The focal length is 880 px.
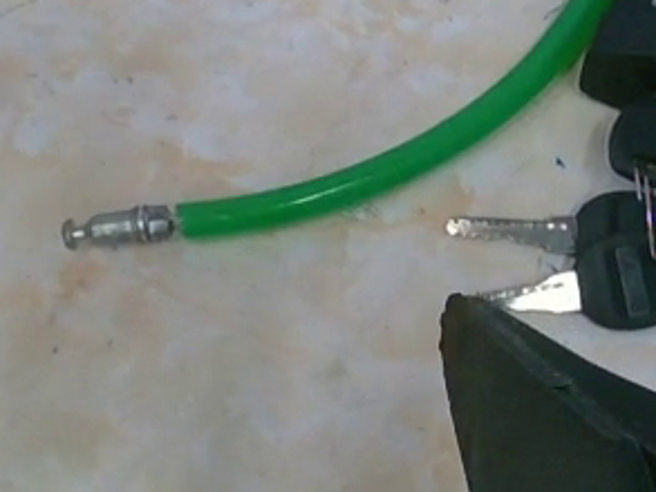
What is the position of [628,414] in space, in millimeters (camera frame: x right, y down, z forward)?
(31, 18, 97)

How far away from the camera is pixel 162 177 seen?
0.899 feet

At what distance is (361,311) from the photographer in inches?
10.05

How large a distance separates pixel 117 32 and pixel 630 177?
172 mm

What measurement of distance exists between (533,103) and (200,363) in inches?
5.14

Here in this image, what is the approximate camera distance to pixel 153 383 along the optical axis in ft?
0.817

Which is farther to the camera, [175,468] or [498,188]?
[498,188]

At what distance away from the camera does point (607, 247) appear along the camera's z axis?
24.7 centimetres

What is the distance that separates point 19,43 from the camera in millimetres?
296

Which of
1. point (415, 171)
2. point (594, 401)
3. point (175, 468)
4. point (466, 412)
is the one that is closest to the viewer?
point (594, 401)

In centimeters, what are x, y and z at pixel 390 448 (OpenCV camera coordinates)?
(1.6, 5.4, 24.1)

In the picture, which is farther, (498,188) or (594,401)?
(498,188)

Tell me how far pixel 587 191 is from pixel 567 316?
0.040 metres

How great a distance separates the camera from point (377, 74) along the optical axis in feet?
0.938

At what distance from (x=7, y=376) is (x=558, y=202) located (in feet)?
0.557

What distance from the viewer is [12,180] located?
275 millimetres

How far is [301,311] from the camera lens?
0.256m

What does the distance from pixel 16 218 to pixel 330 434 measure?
4.67 inches

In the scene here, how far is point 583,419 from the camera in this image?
97mm

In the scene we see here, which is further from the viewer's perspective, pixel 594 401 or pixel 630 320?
pixel 630 320

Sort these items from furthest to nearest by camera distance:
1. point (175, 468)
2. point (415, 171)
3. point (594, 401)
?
point (415, 171) > point (175, 468) > point (594, 401)

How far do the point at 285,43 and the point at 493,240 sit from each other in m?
0.095

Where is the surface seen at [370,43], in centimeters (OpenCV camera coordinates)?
(1.4, -6.7, 29.1)
